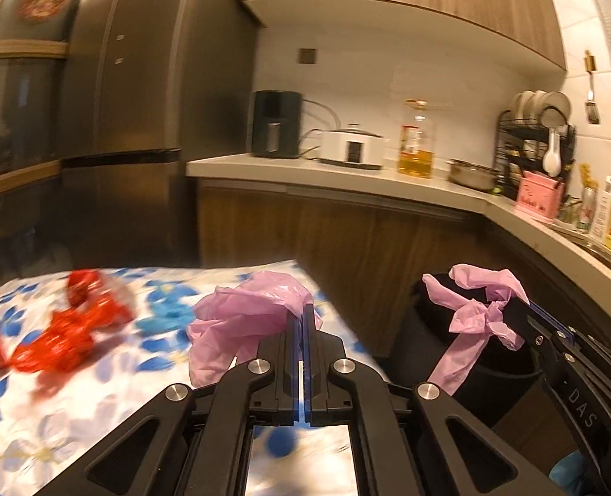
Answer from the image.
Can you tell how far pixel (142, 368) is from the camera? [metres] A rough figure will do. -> 0.23 metres
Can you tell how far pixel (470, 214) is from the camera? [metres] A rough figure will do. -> 0.74 metres
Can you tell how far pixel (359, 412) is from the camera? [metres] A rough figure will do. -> 0.06 metres
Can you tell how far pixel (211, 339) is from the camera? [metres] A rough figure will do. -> 0.13 metres
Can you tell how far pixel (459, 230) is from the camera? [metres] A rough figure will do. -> 0.76 metres
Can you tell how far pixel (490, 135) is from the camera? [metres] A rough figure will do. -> 1.07 metres
